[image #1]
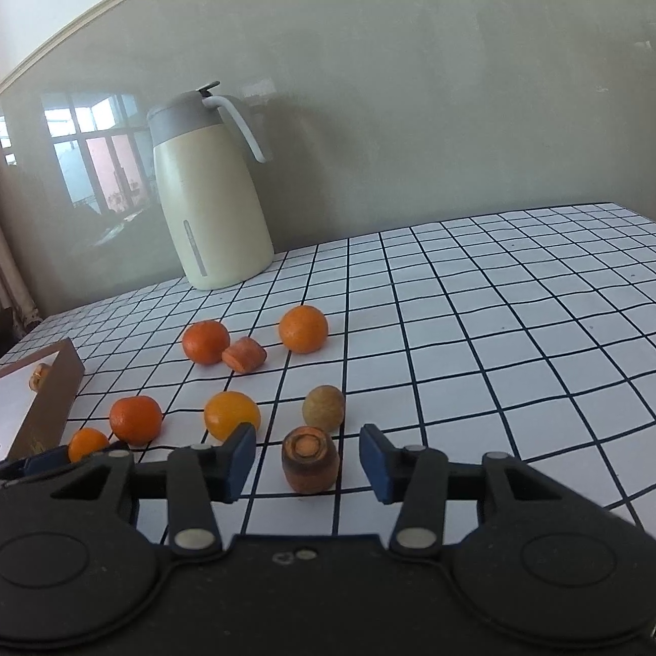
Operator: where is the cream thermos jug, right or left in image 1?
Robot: left
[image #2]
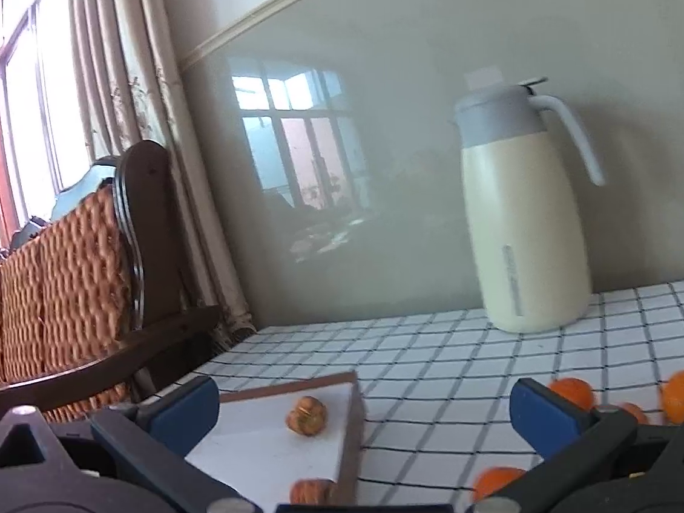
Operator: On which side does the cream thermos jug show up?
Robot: right
